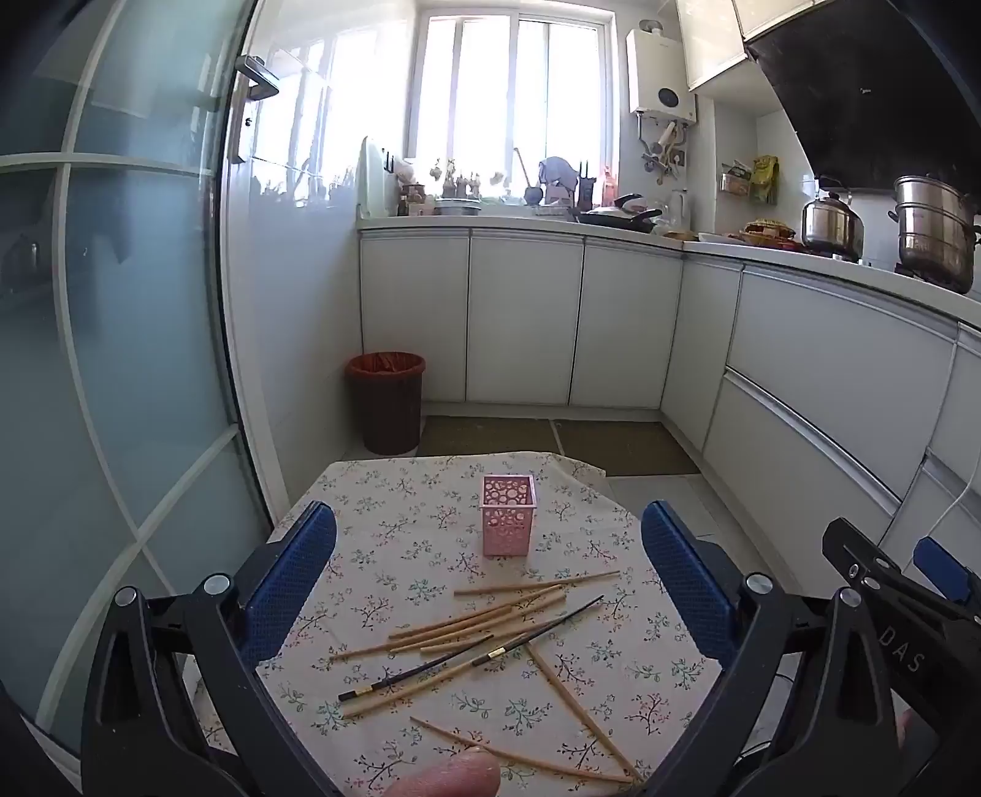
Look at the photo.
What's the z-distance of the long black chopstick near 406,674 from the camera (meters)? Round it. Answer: roughly 0.34 m
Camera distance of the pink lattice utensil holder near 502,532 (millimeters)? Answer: roughly 514 mm
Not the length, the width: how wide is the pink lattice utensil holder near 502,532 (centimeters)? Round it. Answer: roughly 7 cm
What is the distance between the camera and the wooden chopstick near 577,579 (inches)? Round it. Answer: roughly 19 in
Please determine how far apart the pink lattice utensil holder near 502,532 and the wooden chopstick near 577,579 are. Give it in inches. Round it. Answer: roughly 5 in
